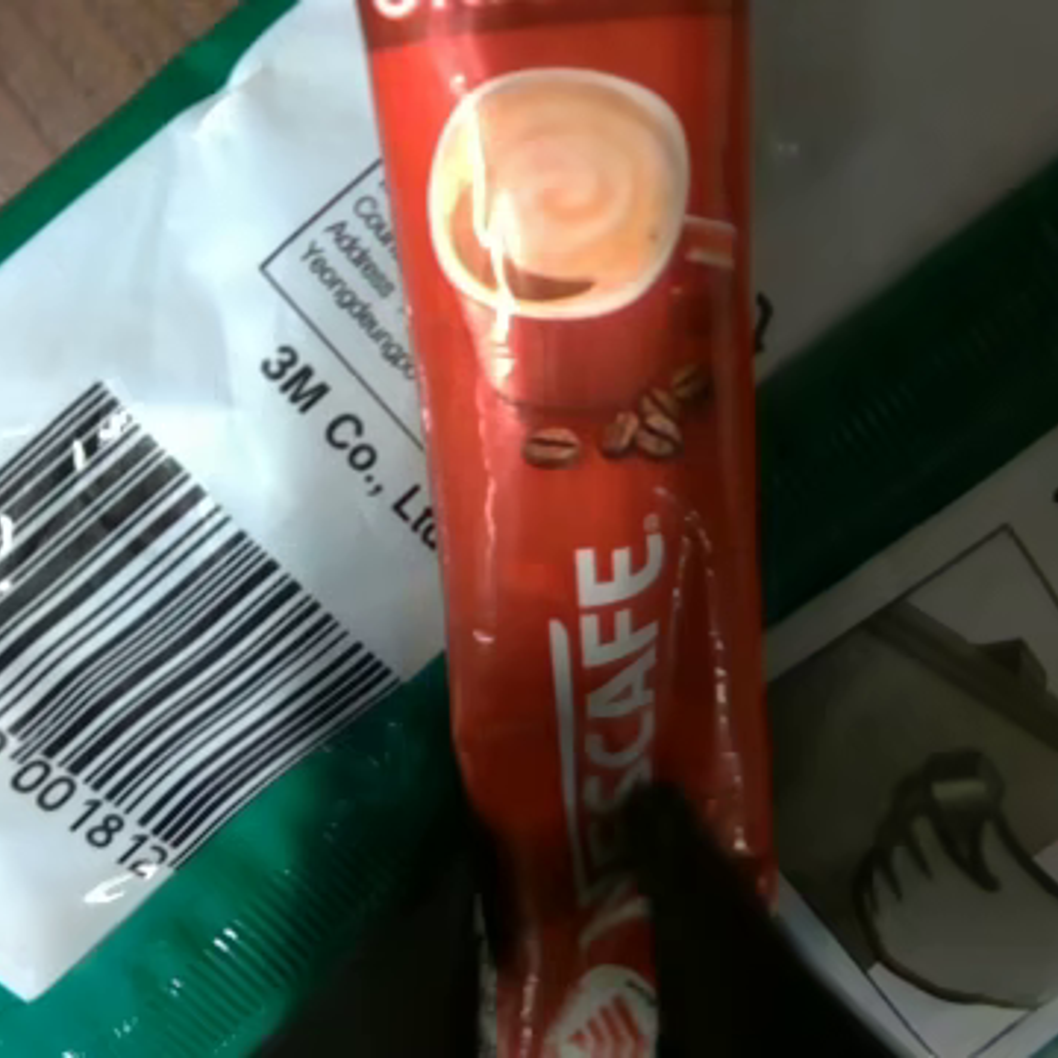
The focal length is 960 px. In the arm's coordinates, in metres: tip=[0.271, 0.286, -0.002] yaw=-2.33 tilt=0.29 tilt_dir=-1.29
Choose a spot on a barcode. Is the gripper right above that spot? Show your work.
Barcode: pixel (89, 603)
Spot straight below the gripper: (533, 875)
Error right in the picture: about -0.039 m
Error up in the picture: about 0.031 m
Picture right, in the arm's axes = (cos(yaw), sin(yaw)) = (cos(-2.33), sin(-2.33)) = (-0.688, -0.725)
Picture up, in the arm's axes = (-sin(yaw), cos(yaw)) = (0.725, -0.688)
Move = error right * picture right + error up * picture up = -0.039 * (-0.688, -0.725) + 0.031 * (0.725, -0.688) = (0.049, 0.007) m
Goal = tip + move = (0.271, 0.286) + (0.049, 0.007) = (0.320, 0.293) m
Distance to move = sqrt(0.049^2 + 0.007^2) = 0.049 m
Lined up (within 0.02 m)? 0.049 >= 0.02, so no
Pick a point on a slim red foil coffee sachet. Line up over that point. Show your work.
Slim red foil coffee sachet: pixel (559, 104)
Spot straight below the gripper: (533, 875)
Error right in the picture: about -0.002 m
Error up in the picture: about 0.069 m
Picture right, in the arm's axes = (cos(yaw), sin(yaw)) = (cos(-2.33), sin(-2.33)) = (-0.688, -0.725)
Picture up, in the arm's axes = (-sin(yaw), cos(yaw)) = (0.725, -0.688)
Move = error right * picture right + error up * picture up = -0.002 * (-0.688, -0.725) + 0.069 * (0.725, -0.688) = (0.051, -0.046) m
Goal = tip + move = (0.271, 0.286) + (0.051, -0.046) = (0.322, 0.240) m
Distance to move = sqrt(0.051^2 + (-0.046)^2) = 0.069 m
Lined up before the move (within 0.02 m)? 0.069 >= 0.02, so no
